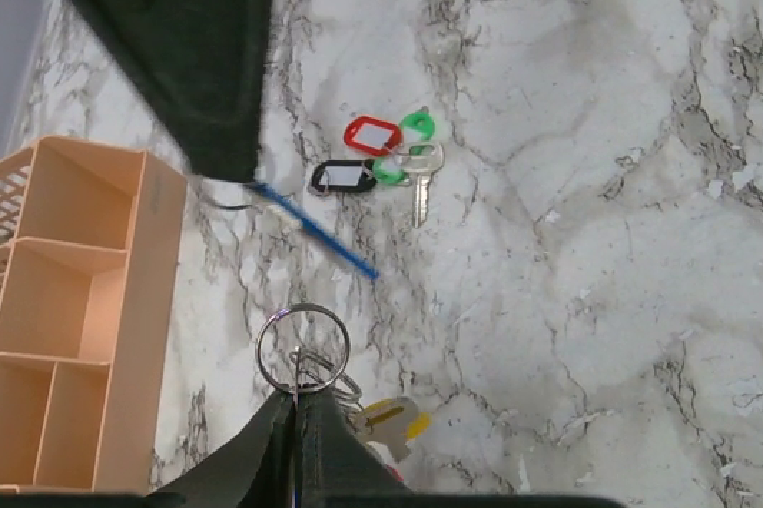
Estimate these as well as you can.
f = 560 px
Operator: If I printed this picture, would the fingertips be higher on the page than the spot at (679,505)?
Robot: Yep
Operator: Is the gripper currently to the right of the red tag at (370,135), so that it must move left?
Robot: Nope
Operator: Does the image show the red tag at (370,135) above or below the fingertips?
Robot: Above
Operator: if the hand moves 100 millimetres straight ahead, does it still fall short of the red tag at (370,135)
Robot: Yep
